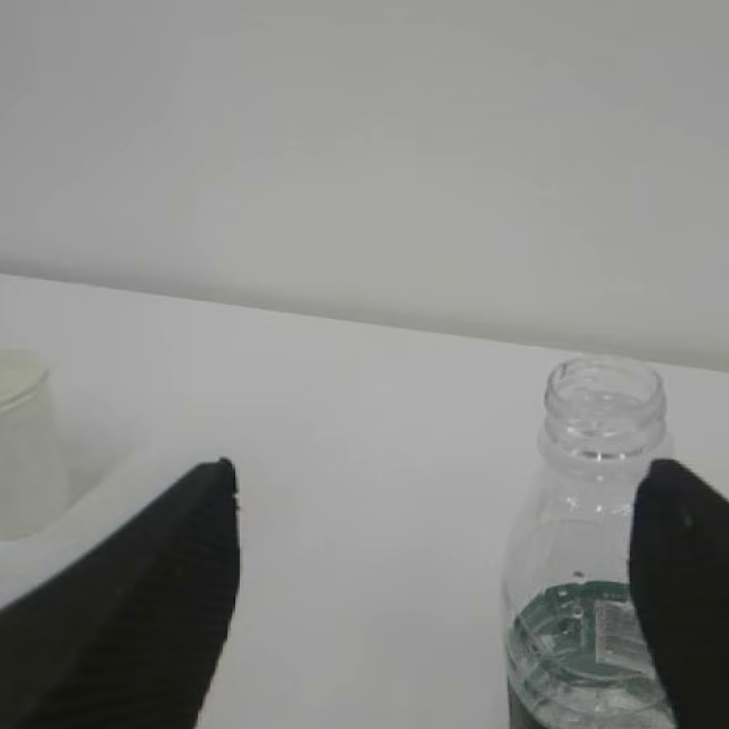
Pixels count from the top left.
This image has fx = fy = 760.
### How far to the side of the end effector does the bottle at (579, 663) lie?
right: 4.1 cm

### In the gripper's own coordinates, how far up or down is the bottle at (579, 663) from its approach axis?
down: 9.4 cm

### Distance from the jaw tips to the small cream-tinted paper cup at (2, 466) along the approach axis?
approx. 22.7 cm

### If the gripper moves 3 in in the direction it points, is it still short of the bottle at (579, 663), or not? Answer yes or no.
no

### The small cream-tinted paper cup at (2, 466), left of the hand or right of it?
left

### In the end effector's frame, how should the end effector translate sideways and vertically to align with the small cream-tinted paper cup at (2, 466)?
left: 21.0 cm, down: 14.8 cm

